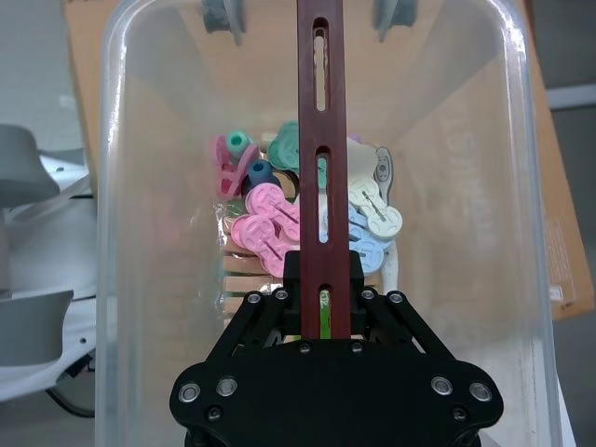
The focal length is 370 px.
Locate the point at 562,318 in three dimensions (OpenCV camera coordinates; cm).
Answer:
(39.4, 13.9, 53.4)

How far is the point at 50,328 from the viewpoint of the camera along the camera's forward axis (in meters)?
0.424

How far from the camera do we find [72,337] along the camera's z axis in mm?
643

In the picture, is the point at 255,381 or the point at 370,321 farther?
the point at 370,321

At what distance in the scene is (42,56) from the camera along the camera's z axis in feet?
3.211

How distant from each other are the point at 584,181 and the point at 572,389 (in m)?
0.679

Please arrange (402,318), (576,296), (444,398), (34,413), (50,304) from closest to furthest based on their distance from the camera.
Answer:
(444,398)
(402,318)
(50,304)
(576,296)
(34,413)

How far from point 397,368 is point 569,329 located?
4.453 feet

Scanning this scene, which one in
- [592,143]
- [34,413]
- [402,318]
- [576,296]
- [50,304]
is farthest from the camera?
[592,143]

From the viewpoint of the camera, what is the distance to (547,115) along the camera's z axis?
55.2 cm

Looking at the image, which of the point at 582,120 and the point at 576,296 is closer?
the point at 576,296

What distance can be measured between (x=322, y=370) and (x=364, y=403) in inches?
0.65

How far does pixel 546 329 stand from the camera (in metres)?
0.170

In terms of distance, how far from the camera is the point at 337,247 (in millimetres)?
146

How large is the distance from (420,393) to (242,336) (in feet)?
0.218

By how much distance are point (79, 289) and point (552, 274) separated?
72.2 cm

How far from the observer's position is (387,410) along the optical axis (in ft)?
0.337

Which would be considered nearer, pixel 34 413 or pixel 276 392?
pixel 276 392

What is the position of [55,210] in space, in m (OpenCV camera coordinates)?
(-0.379, -0.021, 0.570)

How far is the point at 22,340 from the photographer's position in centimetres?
38.9

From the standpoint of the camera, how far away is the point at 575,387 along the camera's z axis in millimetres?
1138

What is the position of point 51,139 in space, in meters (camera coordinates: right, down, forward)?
(-0.655, -0.228, 0.970)

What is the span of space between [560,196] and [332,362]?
58.1 centimetres
